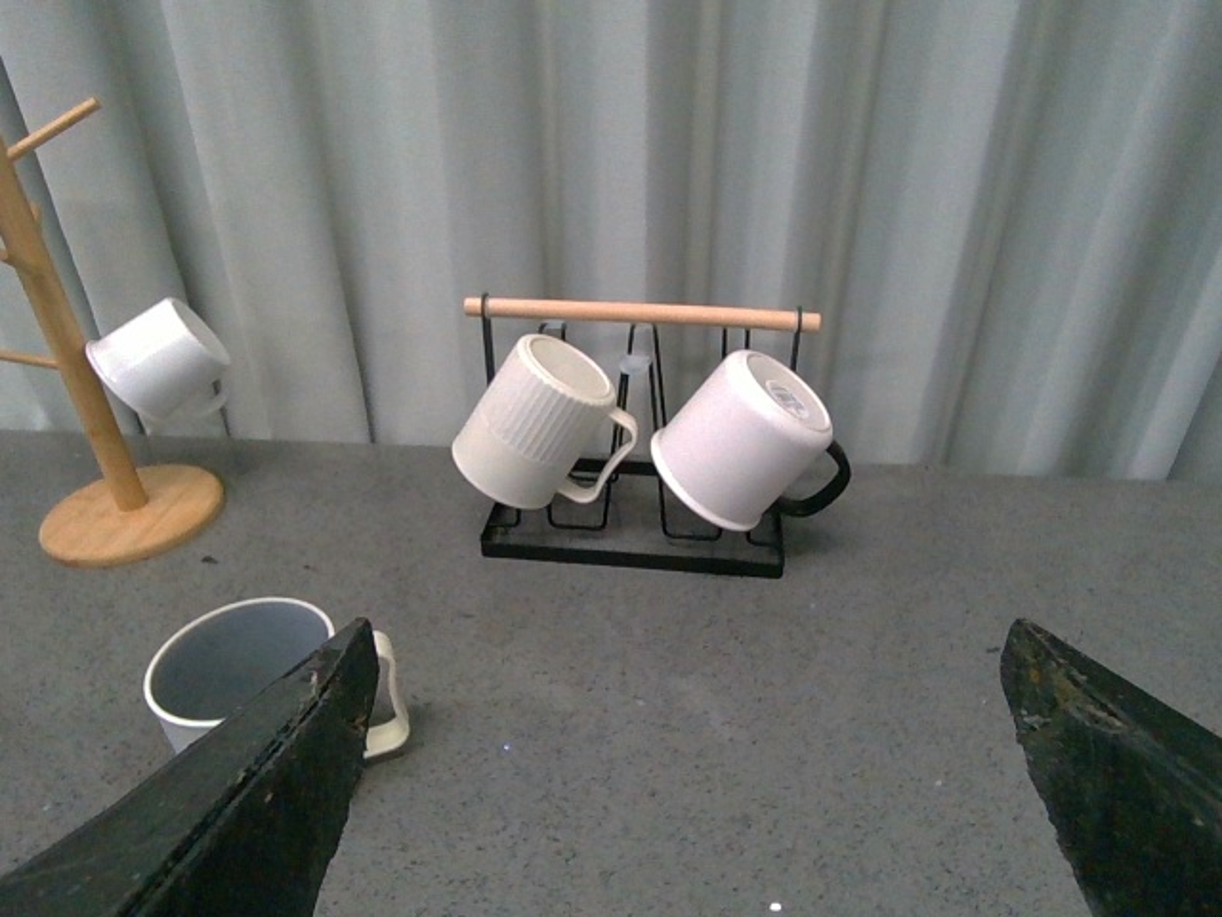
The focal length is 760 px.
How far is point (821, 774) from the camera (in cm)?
40.8
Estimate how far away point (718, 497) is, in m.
0.489
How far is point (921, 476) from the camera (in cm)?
67.9
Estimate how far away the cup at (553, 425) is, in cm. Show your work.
True size ≈ 11.6 cm
Endpoints: (503, 503), (595, 363)
Size in pixels = √((595 − 503)² + (503 − 363)²) = 168 px
Distance = focal length × true size / size in pixels = 760 × 11.6 / 168 = 52.5 cm
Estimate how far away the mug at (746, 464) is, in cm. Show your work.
True size ≈ 11.2 cm
Endpoints: (700, 515), (814, 392)
Size in pixels = √((814 − 700)² + (515 − 392)²) = 168 px
Distance = focal length × true size / size in pixels = 760 × 11.2 / 168 = 50.7 cm
